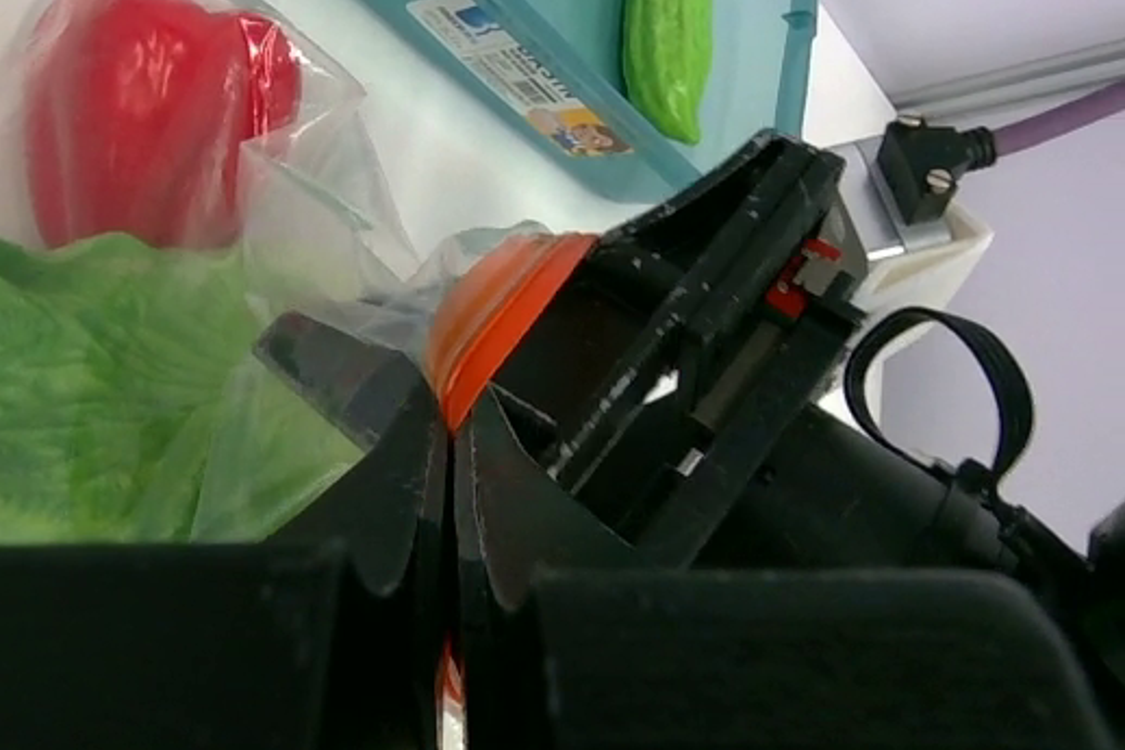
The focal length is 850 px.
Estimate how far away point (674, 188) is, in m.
0.412
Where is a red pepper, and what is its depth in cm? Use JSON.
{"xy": [146, 90], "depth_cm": 23.2}
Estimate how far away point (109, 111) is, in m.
0.231
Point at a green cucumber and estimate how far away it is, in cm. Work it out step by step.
Pixel: (667, 14)
Edges: (624, 42), (711, 42)
Size in the image = 711 − 624 = 87 px
Real size ≈ 4.9 cm
Distance = focal length × real size ÷ size in the image = 850 × 4.9 ÷ 87 = 47.9 cm
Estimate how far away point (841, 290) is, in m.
0.175
